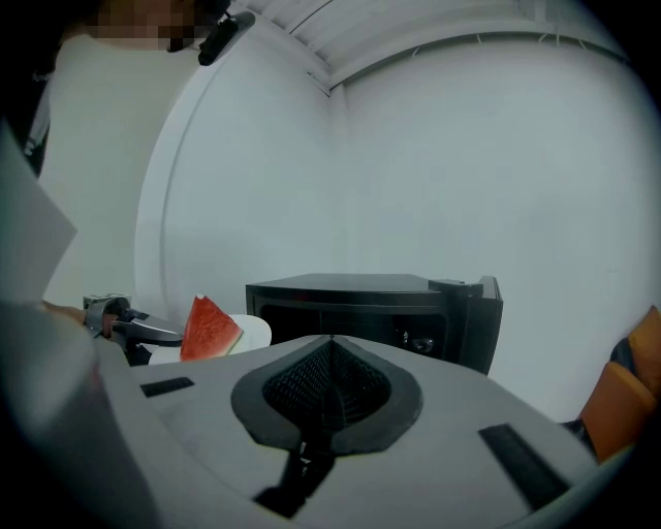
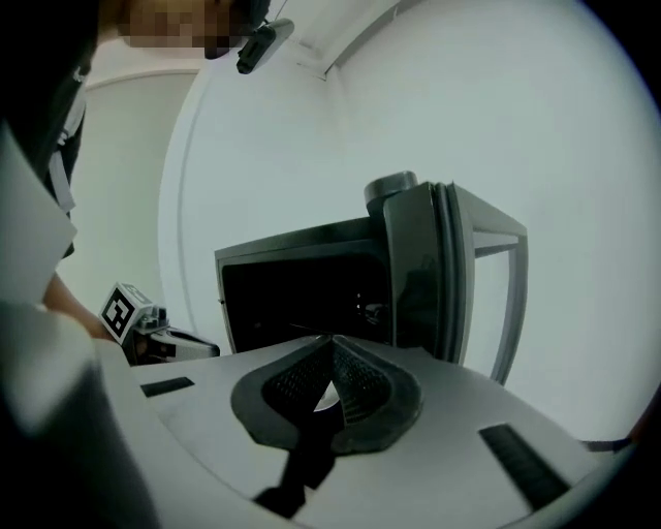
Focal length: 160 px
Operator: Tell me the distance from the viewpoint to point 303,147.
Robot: The estimated depth of point 303,147 from the camera is 26.2 inches.
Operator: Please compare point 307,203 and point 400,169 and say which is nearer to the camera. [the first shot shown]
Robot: Comparing how far point 307,203 and point 400,169 are from the camera, the nearer is point 400,169.
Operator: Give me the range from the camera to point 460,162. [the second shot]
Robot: The estimated depth of point 460,162 from the camera is 18.3 inches.
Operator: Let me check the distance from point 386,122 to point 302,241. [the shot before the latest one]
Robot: From point 386,122 to point 302,241 it is 31.9 inches.
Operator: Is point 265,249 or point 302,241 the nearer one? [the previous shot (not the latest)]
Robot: Comparing point 265,249 with point 302,241, the nearer to the camera is point 265,249.
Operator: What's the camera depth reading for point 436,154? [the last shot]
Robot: The range from the camera to point 436,154 is 20.7 inches.
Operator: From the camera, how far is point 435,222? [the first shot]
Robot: Seen from the camera, point 435,222 lies at a depth of 23.6 inches.
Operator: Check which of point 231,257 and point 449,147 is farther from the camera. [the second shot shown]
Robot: Of point 231,257 and point 449,147, the camera is farther from point 449,147.
